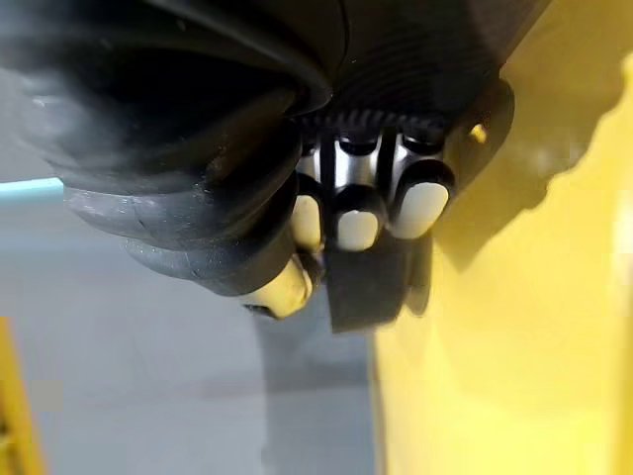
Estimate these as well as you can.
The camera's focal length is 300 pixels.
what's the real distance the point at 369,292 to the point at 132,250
12.3 cm
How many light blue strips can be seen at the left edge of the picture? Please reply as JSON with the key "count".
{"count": 1}
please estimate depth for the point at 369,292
16.5 cm
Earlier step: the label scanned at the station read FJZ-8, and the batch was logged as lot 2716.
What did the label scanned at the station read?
The scanned label read FJZ-8.
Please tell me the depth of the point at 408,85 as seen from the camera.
8.3 cm
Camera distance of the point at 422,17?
6.5 cm
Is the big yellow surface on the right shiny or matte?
Shiny
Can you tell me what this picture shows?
It is a close-up of black, ribbed robot gripper parts with pale-tipped metallic pieces, next to a bright yellow surface and above a grey background.
